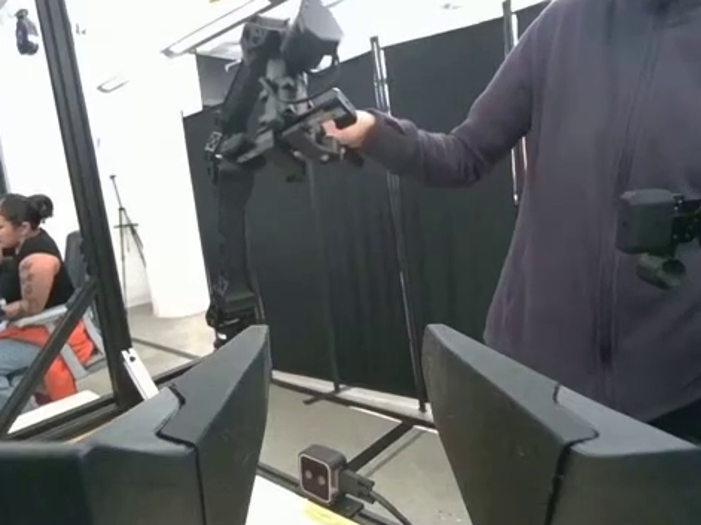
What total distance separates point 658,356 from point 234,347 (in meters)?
0.634

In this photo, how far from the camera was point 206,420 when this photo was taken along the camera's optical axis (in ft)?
0.203

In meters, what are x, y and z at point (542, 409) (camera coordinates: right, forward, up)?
(0.027, 0.069, -0.021)

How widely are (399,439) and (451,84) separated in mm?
1472

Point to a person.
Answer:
(628, 182)

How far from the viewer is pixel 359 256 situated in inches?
89.80

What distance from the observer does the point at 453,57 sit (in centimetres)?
182.1

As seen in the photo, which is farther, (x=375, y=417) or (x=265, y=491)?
(x=375, y=417)

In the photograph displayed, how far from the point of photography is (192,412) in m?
0.064

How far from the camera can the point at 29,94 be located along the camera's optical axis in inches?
132.74

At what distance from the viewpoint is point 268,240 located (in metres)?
2.619

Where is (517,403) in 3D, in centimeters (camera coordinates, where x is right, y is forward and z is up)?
(2.4, 7.1, -2.0)

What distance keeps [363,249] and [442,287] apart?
1.362 feet

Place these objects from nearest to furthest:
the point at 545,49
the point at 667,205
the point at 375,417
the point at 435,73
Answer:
the point at 667,205
the point at 545,49
the point at 435,73
the point at 375,417

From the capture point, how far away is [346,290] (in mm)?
2369

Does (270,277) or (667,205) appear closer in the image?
(667,205)

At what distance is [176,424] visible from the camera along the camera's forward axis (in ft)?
0.197
